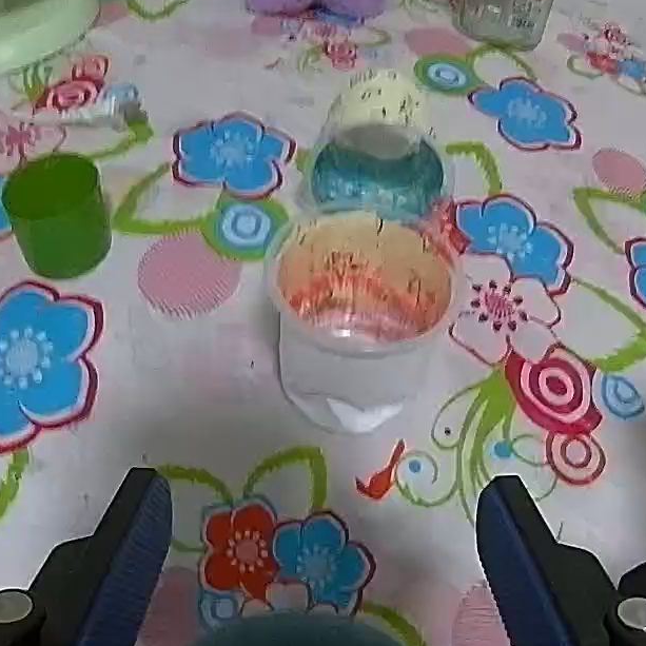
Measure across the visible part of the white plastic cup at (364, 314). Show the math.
Real span ≈ 9.2 cm
Opposite edges: (356, 211), (374, 428)
Span in the image = √((374 − 356)² + (428 − 211)²) = 218 px
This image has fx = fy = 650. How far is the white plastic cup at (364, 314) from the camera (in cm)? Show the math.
Depth = focal length × real span ÷ span in the image = 650 × 9.2 ÷ 218 = 27.4 cm
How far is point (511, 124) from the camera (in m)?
0.43
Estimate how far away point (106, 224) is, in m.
0.33
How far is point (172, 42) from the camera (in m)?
0.47
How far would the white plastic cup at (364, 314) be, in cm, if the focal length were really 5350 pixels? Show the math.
Depth = focal length × real span ÷ span in the image = 5350 × 9.2 ÷ 218 = 225.8 cm
